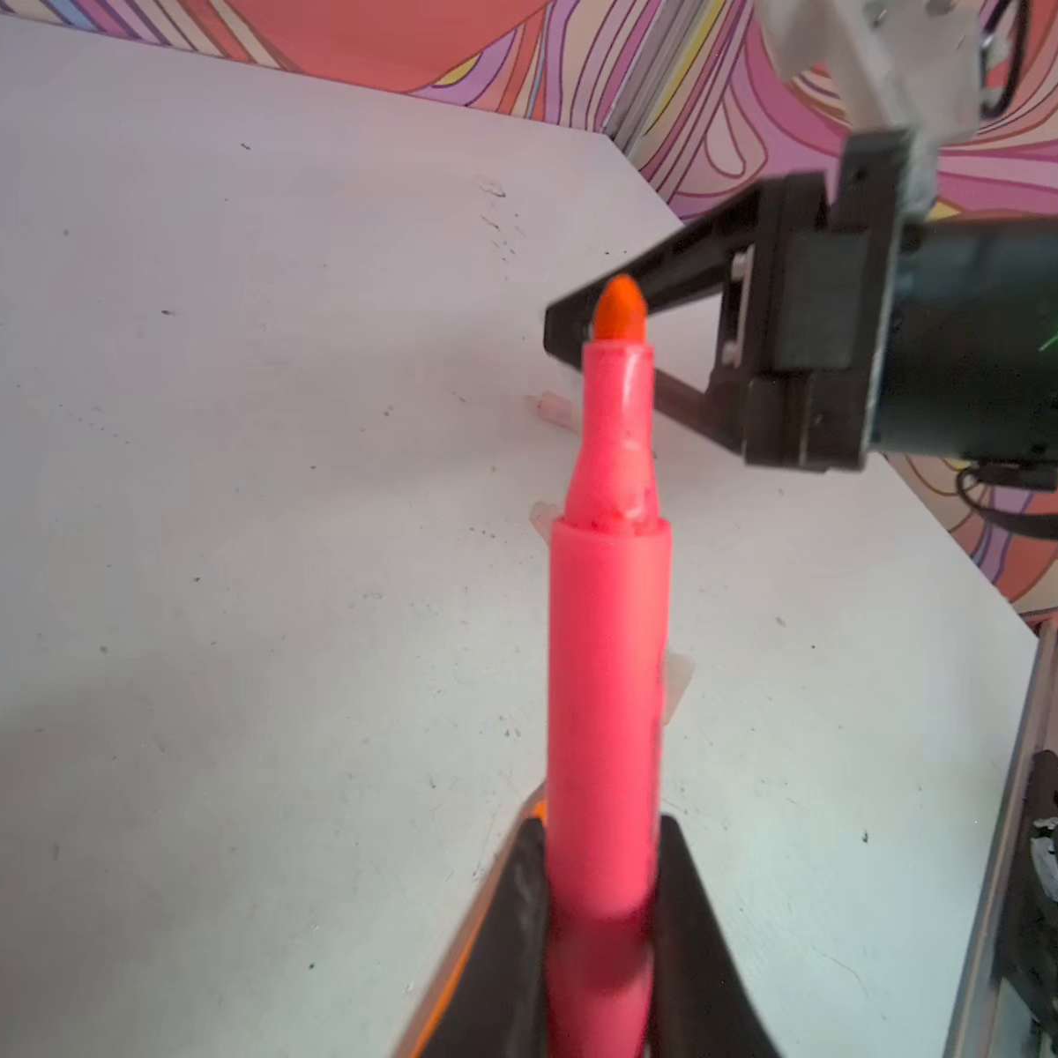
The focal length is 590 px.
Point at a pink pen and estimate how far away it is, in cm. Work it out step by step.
Location: (611, 545)
Edges: (549, 665), (660, 669)
Apparent size = sqrt((660 - 549)^2 + (669 - 665)^2) = 111 px
Physical size: about 1.3 cm
Depth = focal length * physical size / apparent size = 590 * 1.3 / 111 = 6.9 cm
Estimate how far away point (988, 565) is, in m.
0.62
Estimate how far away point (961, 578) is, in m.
0.55
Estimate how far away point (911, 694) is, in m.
0.41
